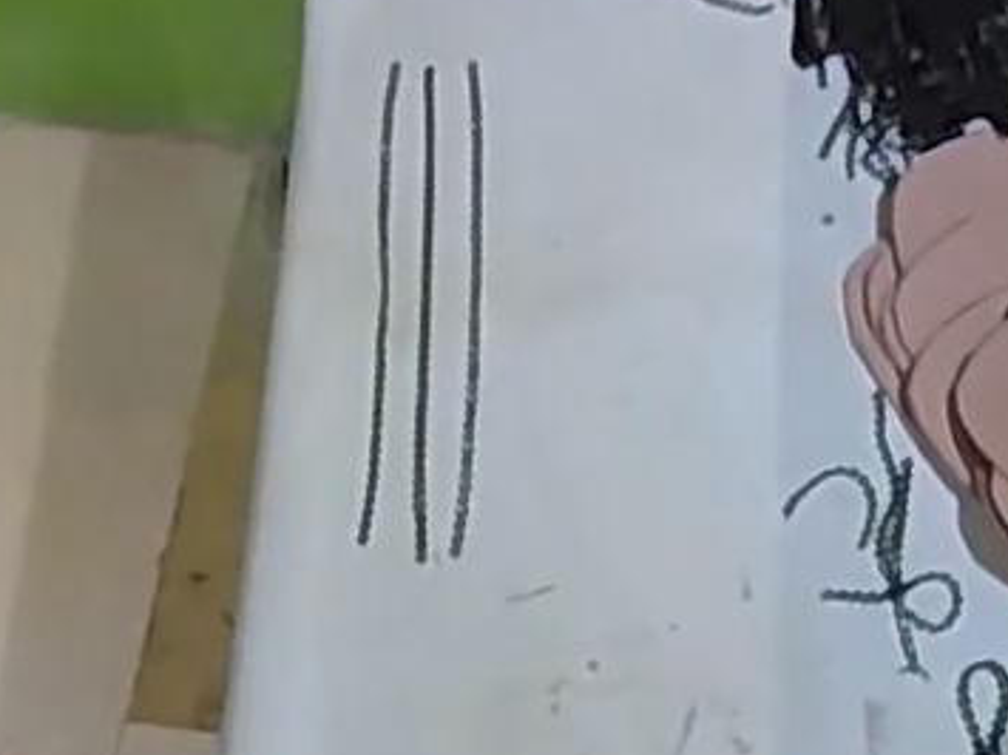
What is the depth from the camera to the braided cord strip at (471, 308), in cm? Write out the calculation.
Edge pixels: (477, 64), (458, 558)
Physical span parallel to the image plane ≈ 21.7 cm
Span in the image = √((477 - 458)² + (558 - 64)²) = 494 px
Focal length ≈ 1610 px
Depth = focal length × physical span / span in the image = 1610 × 21.7 / 494 = 70.7 cm
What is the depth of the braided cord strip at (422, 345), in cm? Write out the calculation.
Edge pixels: (428, 67), (419, 561)
Physical span parallel to the image plane ≈ 21.5 cm
Span in the image = √((428 - 419)² + (561 - 67)²) = 494 px
Depth = focal length × physical span / span in the image = 1610 × 21.5 / 494 = 70.1 cm
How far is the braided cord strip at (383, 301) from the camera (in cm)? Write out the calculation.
Edge pixels: (393, 62), (367, 543)
Physical span parallel to the image plane ≈ 20.9 cm
Span in the image = √((393 - 367)² + (543 - 62)²) = 482 px
Depth = focal length × physical span / span in the image = 1610 × 20.9 / 482 = 69.8 cm
